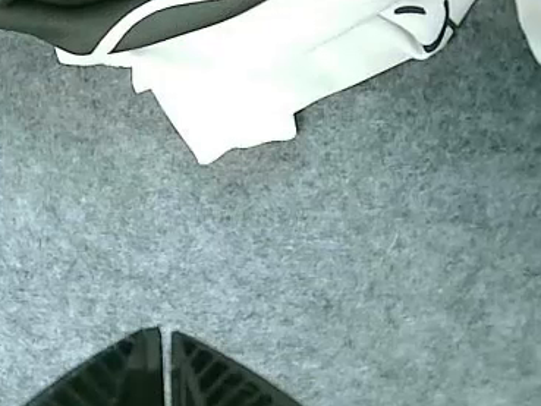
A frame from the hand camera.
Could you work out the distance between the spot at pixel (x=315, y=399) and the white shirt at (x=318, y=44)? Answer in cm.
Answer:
13.5 centimeters
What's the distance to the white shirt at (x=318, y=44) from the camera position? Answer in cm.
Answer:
21.9 centimeters
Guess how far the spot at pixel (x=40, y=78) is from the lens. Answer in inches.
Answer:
10.2 inches
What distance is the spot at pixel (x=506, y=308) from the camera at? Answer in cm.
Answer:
24.7 centimeters
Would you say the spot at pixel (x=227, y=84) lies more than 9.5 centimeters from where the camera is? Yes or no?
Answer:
yes
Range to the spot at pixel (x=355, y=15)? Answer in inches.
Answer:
8.2 inches
